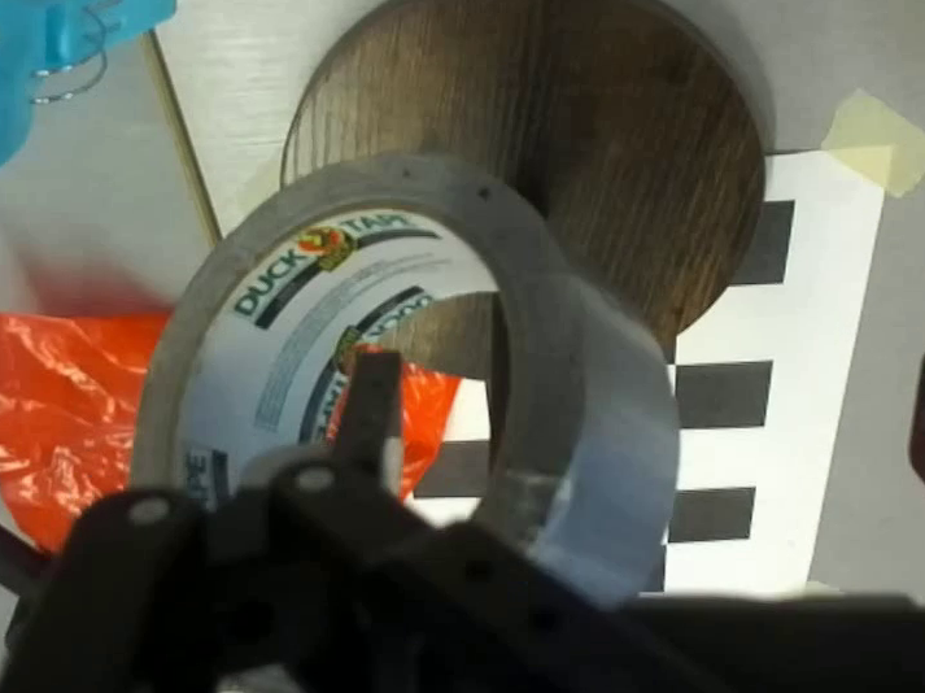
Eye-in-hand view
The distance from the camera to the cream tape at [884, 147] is 13.2 inches.
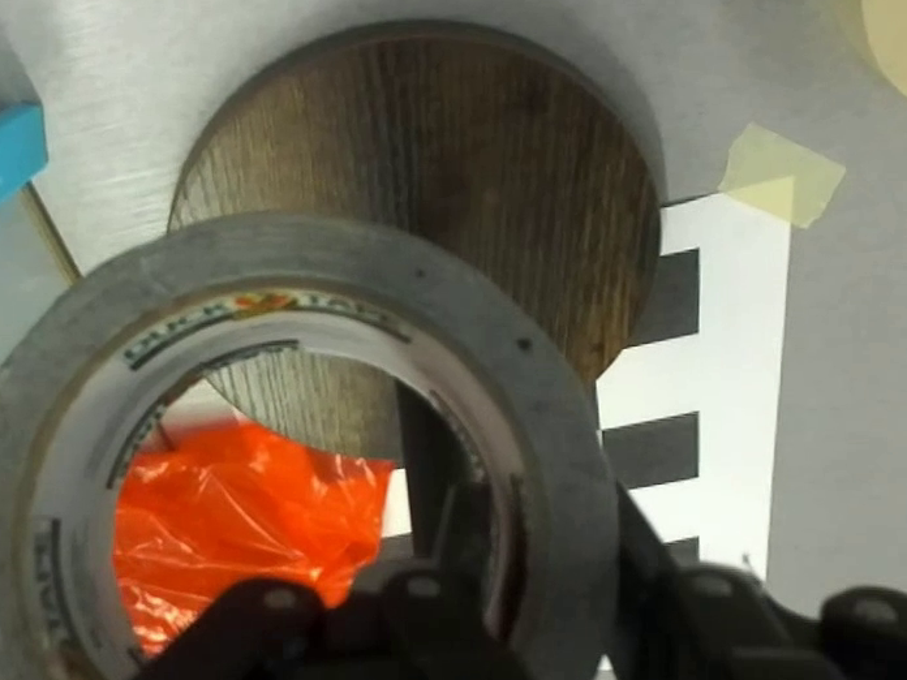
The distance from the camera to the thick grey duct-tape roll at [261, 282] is 5.7 inches.
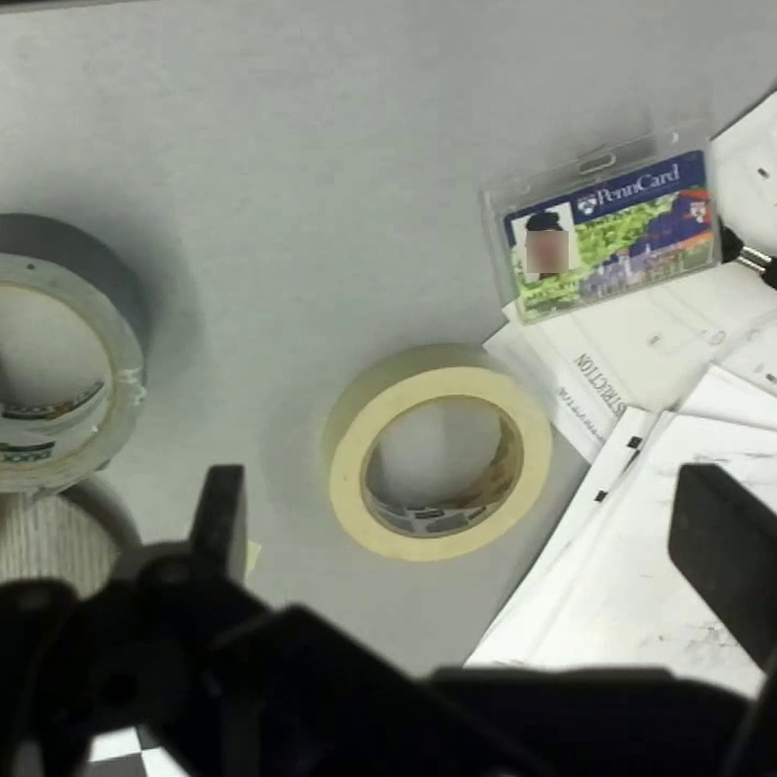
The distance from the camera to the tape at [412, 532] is 15.6 inches.
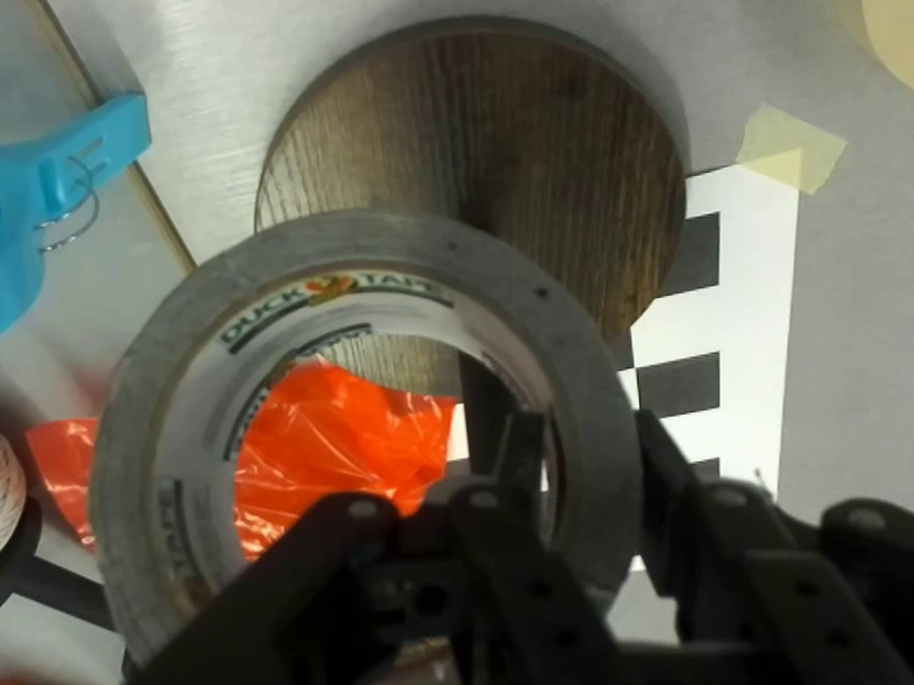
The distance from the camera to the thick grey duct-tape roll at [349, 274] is 6.5 inches.
